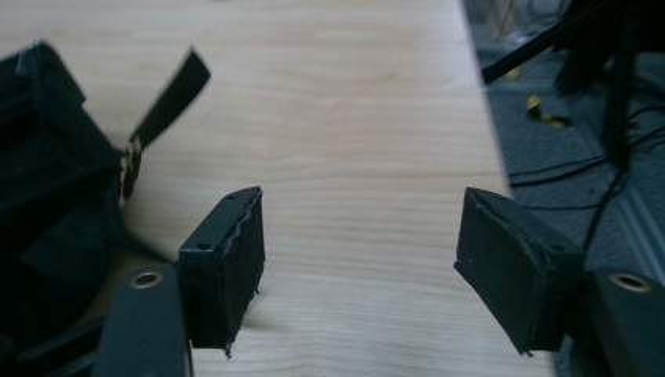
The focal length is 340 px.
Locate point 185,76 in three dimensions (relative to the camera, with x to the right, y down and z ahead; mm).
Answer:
(-67, -51, 155)

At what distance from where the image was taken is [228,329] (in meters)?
0.07

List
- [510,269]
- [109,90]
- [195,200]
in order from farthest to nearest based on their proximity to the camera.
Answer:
[109,90] → [195,200] → [510,269]

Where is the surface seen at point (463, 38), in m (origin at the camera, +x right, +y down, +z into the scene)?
(0.113, -0.128, 0.291)

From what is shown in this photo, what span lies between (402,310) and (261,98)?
178 millimetres

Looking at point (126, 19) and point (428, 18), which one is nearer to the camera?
point (428, 18)

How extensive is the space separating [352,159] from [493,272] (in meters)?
0.13

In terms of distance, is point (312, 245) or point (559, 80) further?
point (559, 80)

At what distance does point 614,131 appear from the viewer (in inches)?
44.05

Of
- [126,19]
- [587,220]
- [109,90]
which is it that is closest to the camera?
[109,90]

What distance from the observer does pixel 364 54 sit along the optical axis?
282 millimetres

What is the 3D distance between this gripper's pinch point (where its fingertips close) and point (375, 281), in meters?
0.06

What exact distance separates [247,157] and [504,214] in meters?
0.16

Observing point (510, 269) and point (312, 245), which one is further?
point (312, 245)

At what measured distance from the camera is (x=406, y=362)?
0.452 ft

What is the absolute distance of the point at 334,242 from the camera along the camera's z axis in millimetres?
174

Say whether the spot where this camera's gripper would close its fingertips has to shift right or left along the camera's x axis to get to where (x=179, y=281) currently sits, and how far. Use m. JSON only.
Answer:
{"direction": "left", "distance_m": 0.039}

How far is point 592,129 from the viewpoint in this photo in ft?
4.00

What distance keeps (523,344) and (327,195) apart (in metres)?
0.13

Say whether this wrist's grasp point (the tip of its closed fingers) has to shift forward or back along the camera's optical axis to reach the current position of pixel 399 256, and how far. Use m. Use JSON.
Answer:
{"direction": "forward", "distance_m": 0.055}

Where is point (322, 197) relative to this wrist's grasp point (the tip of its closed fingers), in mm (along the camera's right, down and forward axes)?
(-14, -1, 80)

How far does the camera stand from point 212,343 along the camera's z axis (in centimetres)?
7.2

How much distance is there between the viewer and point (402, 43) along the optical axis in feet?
0.95

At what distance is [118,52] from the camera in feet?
0.99

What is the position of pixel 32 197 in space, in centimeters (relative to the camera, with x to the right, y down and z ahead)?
(-9.6, 0.3, 10.8)

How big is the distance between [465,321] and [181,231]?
14.7cm

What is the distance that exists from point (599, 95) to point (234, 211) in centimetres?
166.4
